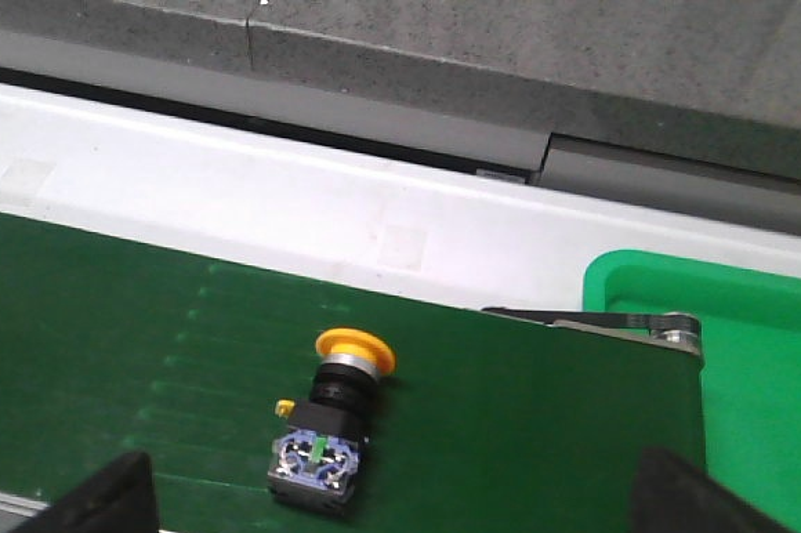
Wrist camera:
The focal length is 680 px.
* **fingertip advance needed to reach the green bin near (731, 359):** 30 cm
* **claw tip to the button near (327, 430) distance:** 17 cm
* **the belt near (537, 442) distance (gripper tips):** 21 cm
* **L/R offset from the gripper to the green bin near (731, 359):** 21 cm right
